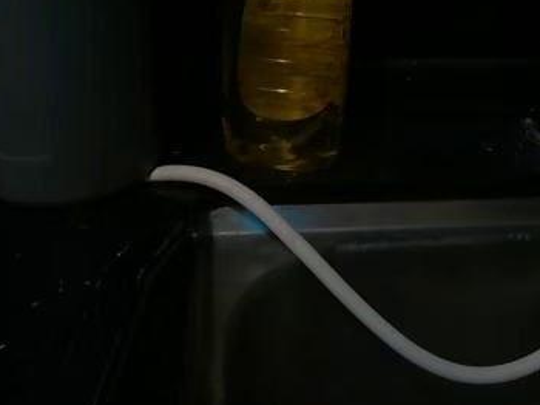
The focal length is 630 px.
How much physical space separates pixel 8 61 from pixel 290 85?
17.2 centimetres

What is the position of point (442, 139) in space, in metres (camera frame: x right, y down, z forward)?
(0.129, -0.047, 0.462)

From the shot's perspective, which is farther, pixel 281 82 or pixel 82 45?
pixel 281 82

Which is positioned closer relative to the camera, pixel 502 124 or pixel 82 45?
pixel 82 45

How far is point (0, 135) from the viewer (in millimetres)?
357

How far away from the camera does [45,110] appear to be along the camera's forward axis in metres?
0.348

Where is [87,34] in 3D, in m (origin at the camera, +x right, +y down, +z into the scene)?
(-0.098, -0.090, 0.336)

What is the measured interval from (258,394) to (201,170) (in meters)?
0.139

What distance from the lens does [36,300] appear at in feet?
1.014

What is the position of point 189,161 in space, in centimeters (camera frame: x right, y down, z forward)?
(-5.5, -2.8, 43.2)

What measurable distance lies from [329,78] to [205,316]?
0.175 metres

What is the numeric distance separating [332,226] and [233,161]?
3.34 inches

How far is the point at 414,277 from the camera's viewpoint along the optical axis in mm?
417

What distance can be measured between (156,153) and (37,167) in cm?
7.7

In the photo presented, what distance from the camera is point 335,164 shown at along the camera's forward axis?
438 mm

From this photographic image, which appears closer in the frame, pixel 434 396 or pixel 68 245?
pixel 68 245

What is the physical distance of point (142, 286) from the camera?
0.082 metres

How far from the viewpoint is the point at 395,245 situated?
0.407 metres

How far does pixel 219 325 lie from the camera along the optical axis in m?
0.343

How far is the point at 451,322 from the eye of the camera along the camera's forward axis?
0.438 m

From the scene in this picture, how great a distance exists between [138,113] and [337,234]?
0.478 feet
